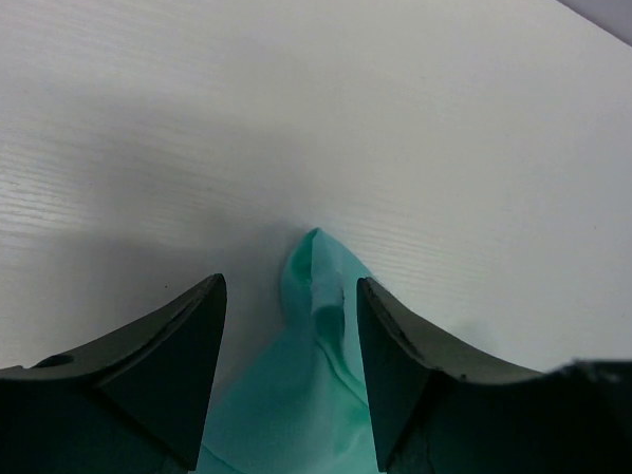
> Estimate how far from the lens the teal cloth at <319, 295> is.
The distance from the camera to the teal cloth at <319, 295> is 6.4 inches.
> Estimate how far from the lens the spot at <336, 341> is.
The distance from the camera to the spot at <336, 341> is 6.5 inches.
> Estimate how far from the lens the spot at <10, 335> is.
The distance from the camera to the spot at <10, 335> is 5.1 inches.
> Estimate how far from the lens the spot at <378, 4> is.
The distance from the camera to the spot at <378, 4> is 6.9 inches.
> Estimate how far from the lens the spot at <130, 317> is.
The distance from the camera to the spot at <130, 317> is 5.7 inches.
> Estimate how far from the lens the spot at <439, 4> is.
The distance from the camera to the spot at <439, 4> is 7.4 inches.
